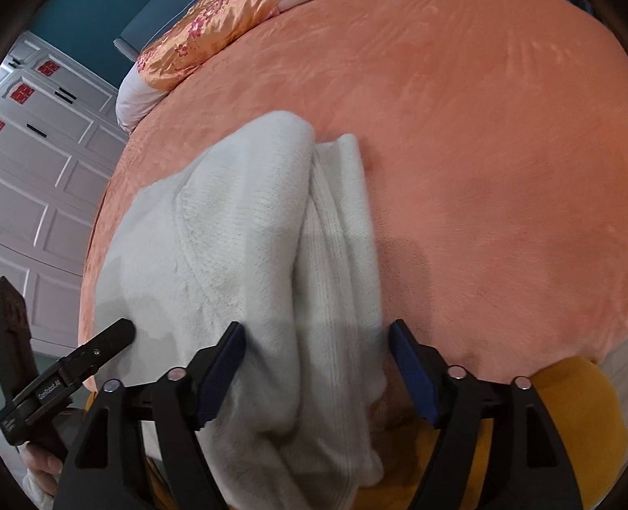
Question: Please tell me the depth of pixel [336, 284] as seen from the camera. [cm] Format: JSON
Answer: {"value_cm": 11.3}

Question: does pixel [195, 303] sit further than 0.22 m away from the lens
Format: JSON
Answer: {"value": false}

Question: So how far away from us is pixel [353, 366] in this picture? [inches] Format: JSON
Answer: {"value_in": 4.0}

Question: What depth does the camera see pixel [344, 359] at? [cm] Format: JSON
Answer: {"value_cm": 10.0}

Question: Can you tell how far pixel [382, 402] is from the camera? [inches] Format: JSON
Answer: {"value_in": 4.1}

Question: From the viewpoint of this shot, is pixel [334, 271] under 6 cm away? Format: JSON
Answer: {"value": false}

